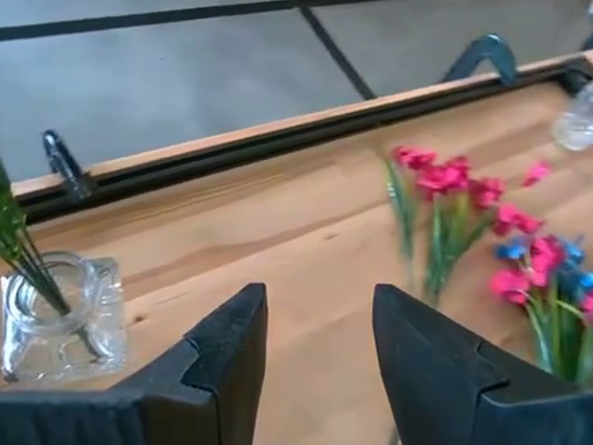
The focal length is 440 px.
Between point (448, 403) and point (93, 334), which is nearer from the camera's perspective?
point (448, 403)

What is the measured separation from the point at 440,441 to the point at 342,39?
2.215 meters

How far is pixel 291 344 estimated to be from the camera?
375mm

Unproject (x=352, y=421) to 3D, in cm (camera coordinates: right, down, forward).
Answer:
(4.6, 16.4, 35.6)

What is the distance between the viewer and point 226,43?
184.4 centimetres

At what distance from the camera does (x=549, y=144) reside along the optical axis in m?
0.629

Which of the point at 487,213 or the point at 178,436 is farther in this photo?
the point at 487,213

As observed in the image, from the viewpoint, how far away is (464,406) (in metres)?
0.064

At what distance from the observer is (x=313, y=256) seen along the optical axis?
16.75 inches

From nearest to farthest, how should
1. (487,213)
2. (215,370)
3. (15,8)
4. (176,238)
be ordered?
(215,370) → (176,238) → (487,213) → (15,8)

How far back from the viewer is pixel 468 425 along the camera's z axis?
2.47 inches

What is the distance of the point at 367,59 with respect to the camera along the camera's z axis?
2.054 metres

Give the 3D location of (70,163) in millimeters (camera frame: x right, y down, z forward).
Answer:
(-191, -50, 362)

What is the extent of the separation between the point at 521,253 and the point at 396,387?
1.457ft

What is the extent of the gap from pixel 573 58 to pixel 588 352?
0.540 m

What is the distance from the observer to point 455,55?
2.279 m

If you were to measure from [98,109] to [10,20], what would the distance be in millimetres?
526

